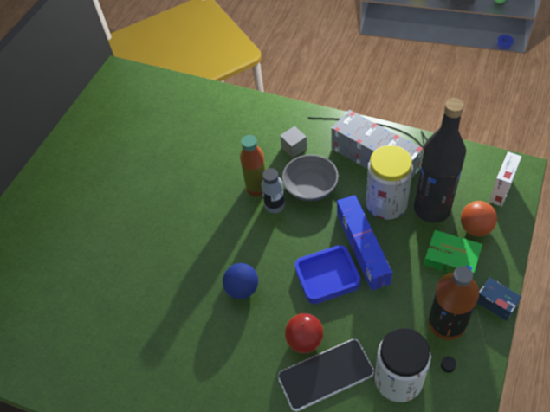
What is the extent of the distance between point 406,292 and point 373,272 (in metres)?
0.082

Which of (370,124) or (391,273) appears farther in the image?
(370,124)

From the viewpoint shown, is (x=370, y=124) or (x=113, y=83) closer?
(x=370, y=124)

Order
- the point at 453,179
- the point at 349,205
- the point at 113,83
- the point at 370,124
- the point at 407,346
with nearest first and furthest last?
the point at 407,346 → the point at 453,179 → the point at 349,205 → the point at 370,124 → the point at 113,83

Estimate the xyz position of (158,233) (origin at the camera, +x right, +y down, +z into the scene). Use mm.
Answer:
(-238, 56, 1307)

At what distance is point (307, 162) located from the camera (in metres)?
1.356

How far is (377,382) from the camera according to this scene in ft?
3.489

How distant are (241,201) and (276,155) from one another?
141 millimetres

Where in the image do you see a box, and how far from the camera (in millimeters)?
(364,243), 1196 millimeters

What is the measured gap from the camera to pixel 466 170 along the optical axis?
1.335 meters

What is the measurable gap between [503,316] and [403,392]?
25.4 centimetres

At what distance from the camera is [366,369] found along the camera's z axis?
3.597 ft

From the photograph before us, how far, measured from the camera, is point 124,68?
159.9 cm

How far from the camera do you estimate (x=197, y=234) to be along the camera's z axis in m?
1.298

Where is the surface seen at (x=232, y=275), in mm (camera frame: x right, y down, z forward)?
(-77, 127, 1162)

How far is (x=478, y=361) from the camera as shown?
1095mm

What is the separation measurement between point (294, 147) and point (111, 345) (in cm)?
54.6

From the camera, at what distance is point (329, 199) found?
132.1cm

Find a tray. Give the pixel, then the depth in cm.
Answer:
(327, 274), 121.6 cm

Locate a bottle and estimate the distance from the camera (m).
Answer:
[453, 304], 1.019 m
